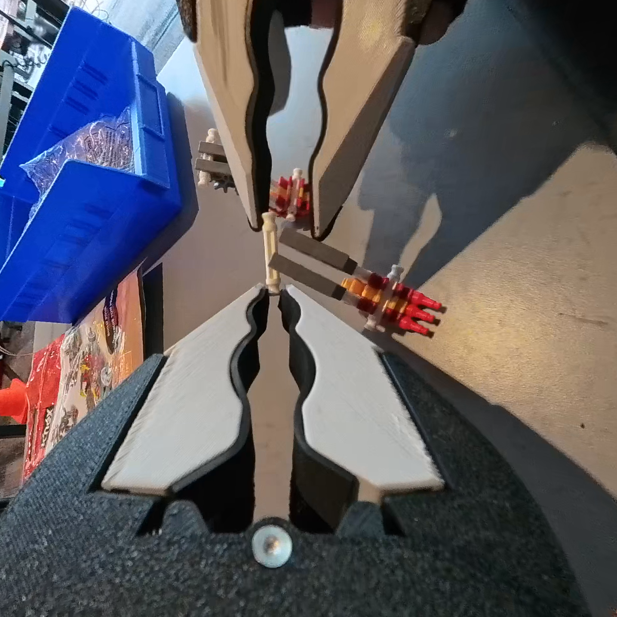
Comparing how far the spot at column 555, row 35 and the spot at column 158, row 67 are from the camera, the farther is the spot at column 158, row 67.
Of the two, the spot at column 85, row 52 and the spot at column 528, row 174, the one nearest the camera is the spot at column 528, row 174.
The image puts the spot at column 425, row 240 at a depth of 18 cm.
